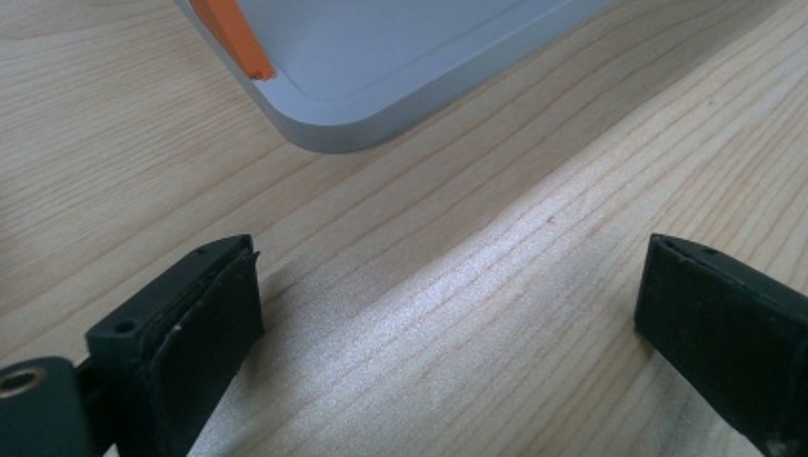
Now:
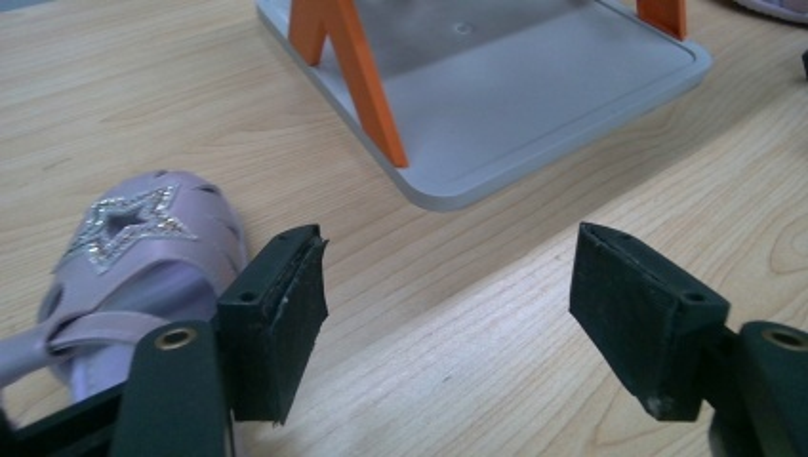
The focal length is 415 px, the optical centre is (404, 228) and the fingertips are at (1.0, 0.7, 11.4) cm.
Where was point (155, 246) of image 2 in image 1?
out of view
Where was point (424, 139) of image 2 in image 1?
[307, 29]
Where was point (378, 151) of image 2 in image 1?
[226, 55]
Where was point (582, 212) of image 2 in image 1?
[588, 133]
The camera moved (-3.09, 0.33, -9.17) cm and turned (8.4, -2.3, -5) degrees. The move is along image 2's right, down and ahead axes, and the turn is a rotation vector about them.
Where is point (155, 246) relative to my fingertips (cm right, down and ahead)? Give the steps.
Match in image 1: out of view, so can't triangulate
Estimated depth ≈ 14.4 cm
Right of the camera = (x - centre x) · depth / focal length = (155 - 404) · 14.4 / 415 = -8.6 cm
Down from the camera = (y - centre y) · depth / focal length = (246 - 228) · 14.4 / 415 = 0.6 cm
From the fingertips = (right, down, depth) - fingertips = (-8.6, 0.6, 14.4) - (1.0, 0.7, 11.4) = (-9.6, -0.1, 3.0) cm
Between the fingers? no
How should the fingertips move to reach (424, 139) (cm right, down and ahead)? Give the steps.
Match in image 1: (307, 29)
Lens distortion: small
With the camera's turn undone = (307, 29) rotated by (-8.4, 2.3, 5) degrees = (343, 94)
Disparity in x = 343 - 424 = -81 px
Pixels from centre = 343 - 404 = -61 px
Depth = (focal length · move right - pixels from centre · move ahead) / disparity = (415 · (-3.09) - (-61) · (-9.17)) / (-81) = (-1282.35 - 559.37) / (-81) = -1841.72 / (-81) = 22.7 cm
Right of the camera = (x - centre x) · depth / focal length = (424 - 404) · 22.7 / 415 = 1.1 cm
Down from the camera = (y - centre y) · depth / focal length = (139 - 228) · 22.7 / 415 = -4.9 cm
From the fingertips = (right, down, depth) - fingertips = (1.1, -4.9, 22.7) - (1.0, 0.7, 11.4) = (0.1, -5.6, 11.3) cm
Between the fingers? no
